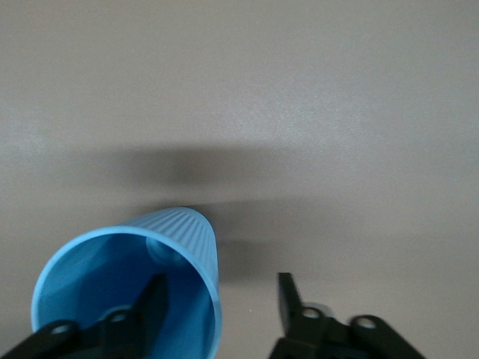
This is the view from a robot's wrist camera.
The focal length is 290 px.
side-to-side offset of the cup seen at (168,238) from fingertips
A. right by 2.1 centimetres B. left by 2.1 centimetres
B
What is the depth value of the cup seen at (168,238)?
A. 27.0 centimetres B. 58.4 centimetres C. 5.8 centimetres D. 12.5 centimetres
D
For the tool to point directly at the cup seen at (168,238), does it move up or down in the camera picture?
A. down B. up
B
